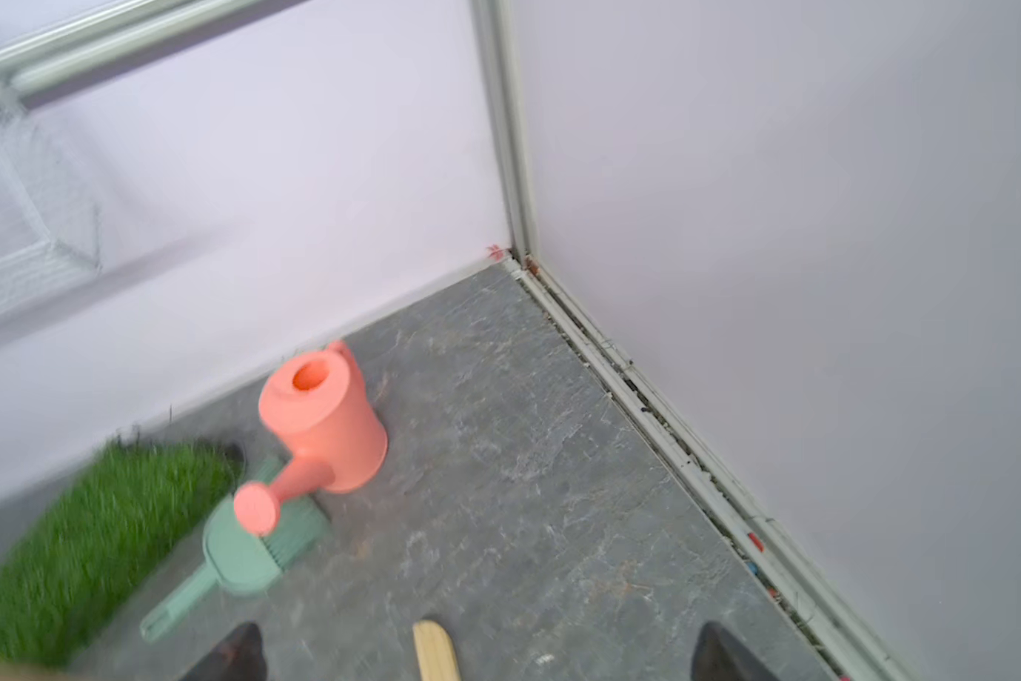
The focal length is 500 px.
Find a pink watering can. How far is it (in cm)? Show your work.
Position in the image: (315, 407)
Opposite edges: (266, 382), (321, 488)
Span in the image = √((321 - 266)² + (488 - 382)²) = 119 px
Real span ≈ 11.4 cm
Depth = focal length · real span / span in the image = 500 · 11.4 / 119 = 47.9 cm
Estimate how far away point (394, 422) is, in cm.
60.4
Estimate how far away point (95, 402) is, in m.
0.644
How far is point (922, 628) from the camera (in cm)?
37.1
